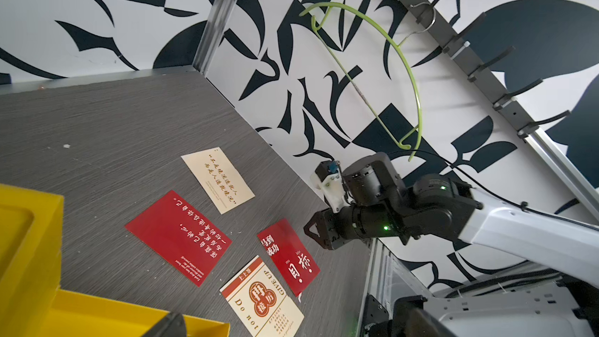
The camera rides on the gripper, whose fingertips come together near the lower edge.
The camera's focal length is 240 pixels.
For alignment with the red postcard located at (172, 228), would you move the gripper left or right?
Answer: For alignment with the red postcard located at (172, 228), the direction of travel is left.
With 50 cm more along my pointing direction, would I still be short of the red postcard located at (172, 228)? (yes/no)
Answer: no
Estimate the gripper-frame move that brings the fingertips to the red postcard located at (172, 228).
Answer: The hand-frame displacement from the fingertips to the red postcard located at (172, 228) is 20.3 cm left, 14.4 cm down and 26.7 cm forward.
